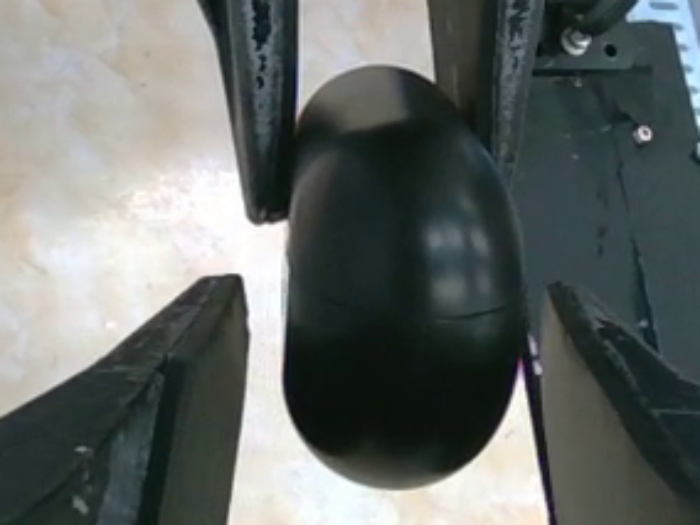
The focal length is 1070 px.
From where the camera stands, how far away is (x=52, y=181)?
0.378m

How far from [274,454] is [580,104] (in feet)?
0.692

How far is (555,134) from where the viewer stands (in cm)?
46.8

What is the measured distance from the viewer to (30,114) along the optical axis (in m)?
0.380

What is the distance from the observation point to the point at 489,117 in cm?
13.6

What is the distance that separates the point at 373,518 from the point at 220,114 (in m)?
0.162

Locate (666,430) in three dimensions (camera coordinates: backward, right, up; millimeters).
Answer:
(-92, 27, -14)

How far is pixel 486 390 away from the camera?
10.3cm

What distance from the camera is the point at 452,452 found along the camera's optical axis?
10.5 cm

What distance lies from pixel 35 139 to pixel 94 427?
304 millimetres

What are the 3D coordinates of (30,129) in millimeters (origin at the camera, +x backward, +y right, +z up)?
(-379, -113, 48)

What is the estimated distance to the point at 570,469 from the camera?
119 millimetres

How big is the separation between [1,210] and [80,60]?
0.064 meters

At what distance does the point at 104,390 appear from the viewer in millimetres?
103

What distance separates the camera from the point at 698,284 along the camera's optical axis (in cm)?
47.7

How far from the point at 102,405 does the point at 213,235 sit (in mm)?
302

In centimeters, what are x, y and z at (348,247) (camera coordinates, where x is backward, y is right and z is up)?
(-10.3, 0.0, 0.2)
